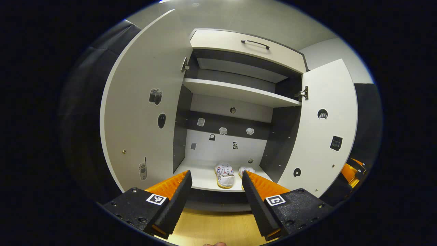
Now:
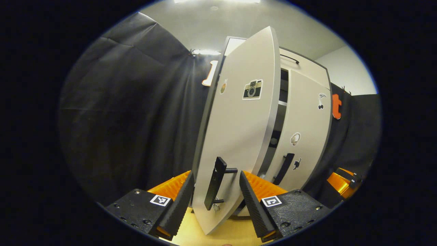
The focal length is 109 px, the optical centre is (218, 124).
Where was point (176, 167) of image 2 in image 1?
hidden
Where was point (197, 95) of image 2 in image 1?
hidden
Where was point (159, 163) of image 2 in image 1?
hidden
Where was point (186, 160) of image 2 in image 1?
hidden
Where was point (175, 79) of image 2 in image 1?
hidden
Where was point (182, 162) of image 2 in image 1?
hidden
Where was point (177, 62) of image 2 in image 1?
hidden
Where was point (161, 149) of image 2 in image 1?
hidden
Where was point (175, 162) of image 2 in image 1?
hidden
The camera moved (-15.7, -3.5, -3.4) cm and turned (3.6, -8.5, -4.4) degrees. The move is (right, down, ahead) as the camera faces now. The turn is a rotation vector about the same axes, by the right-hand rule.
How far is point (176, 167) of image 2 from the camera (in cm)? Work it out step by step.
Same point in image 1: hidden, so can't triangulate
Depth ≈ 73.9 cm
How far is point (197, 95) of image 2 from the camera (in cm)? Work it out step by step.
Same point in image 1: hidden, so can't triangulate
Depth ≈ 79.4 cm
